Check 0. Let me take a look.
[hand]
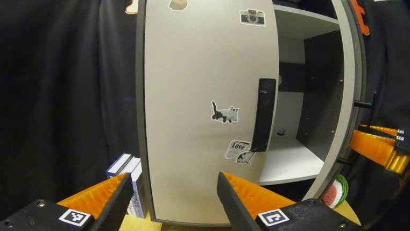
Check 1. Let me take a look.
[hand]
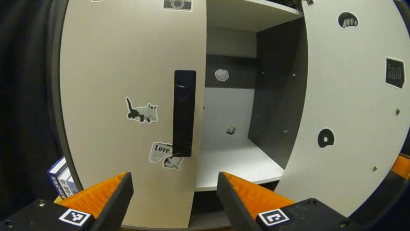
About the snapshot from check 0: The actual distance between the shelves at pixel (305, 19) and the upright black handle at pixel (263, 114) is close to 27.6 centimeters.
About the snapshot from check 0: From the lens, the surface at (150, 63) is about 29.8 centimeters away.
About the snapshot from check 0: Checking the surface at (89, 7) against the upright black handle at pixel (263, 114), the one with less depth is the upright black handle at pixel (263, 114).
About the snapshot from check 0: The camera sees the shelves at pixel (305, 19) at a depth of 28.9 centimeters.
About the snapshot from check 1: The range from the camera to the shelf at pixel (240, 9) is 29.2 centimeters.
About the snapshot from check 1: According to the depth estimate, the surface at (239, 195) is 11.1 centimeters from the camera.
